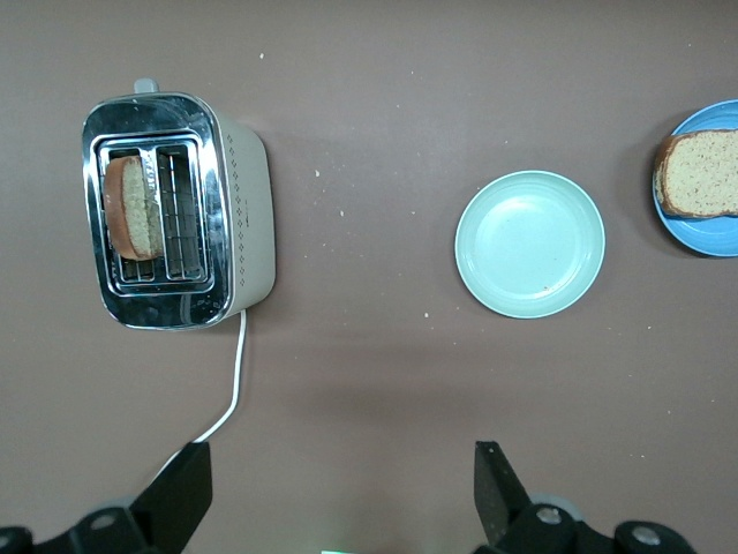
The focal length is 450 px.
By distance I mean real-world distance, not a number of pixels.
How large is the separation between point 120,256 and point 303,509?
469 mm

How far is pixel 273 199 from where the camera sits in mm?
634

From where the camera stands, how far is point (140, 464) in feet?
2.299

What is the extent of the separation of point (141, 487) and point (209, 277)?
0.453m

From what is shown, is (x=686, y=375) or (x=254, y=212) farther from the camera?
(x=686, y=375)

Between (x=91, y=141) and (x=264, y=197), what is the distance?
20.1 cm

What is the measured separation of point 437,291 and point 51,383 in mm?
616

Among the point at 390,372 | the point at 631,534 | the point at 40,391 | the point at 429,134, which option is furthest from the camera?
the point at 40,391

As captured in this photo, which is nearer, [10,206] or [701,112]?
[701,112]

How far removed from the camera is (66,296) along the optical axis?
2.210 feet

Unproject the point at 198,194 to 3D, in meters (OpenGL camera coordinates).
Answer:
(-0.178, 0.089, -0.455)

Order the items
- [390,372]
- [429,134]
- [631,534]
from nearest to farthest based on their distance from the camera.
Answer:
[631,534], [429,134], [390,372]

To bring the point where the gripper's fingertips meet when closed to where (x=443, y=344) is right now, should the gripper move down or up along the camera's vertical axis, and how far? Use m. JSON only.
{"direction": "down", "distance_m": 0.028}

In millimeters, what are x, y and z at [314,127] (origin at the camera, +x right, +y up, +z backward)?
(-82, 214, -619)

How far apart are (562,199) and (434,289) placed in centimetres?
20.9

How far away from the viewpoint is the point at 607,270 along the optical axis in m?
0.616

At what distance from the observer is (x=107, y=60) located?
0.626 meters

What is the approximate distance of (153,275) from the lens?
0.472 meters

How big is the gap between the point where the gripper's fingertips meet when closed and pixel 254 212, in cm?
42.8

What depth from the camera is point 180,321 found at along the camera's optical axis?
0.476 m

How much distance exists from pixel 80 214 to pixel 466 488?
707 millimetres

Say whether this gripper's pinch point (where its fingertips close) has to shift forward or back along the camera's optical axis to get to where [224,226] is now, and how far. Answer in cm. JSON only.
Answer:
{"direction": "forward", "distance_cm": 29.8}

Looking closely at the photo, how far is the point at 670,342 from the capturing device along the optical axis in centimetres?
62.2

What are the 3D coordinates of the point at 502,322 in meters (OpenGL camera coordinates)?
(0.184, -0.058, -0.635)

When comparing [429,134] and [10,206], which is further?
[10,206]

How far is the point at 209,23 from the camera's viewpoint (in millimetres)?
611

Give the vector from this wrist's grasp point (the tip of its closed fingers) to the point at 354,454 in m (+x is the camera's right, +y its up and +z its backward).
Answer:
(-0.018, -0.198, -0.510)
